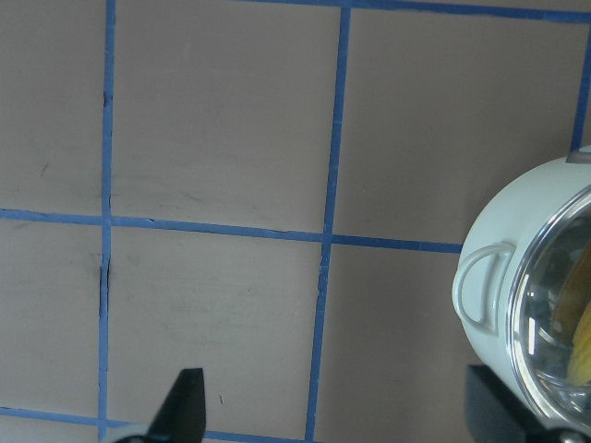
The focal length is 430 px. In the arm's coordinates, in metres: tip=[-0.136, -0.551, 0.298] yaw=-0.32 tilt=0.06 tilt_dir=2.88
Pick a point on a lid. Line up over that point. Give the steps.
Lid: at (548, 323)
Going straight down, the gripper lands at: (326, 246)
Error right in the picture ≈ 0.210 m
Error up in the picture ≈ -0.067 m
Picture right, in the arm's axes = (cos(yaw), sin(yaw)) = (cos(-0.32), sin(-0.32)) = (0.949, -0.315)
Picture up, in the arm's axes = (-sin(yaw), cos(yaw)) = (0.315, 0.949)
Move = error right × picture right + error up × picture up = 0.210 × (0.949, -0.315) + (-0.067) × (0.315, 0.949) = (0.178, -0.130) m
Goal = tip + move = (-0.136, -0.551) + (0.178, -0.130) = (0.042, -0.681) m
Distance to move = √(0.178² + (-0.130)²) = 0.220 m
Lined up before the move (within 0.02 m)? 0.220 ≥ 0.02, so no
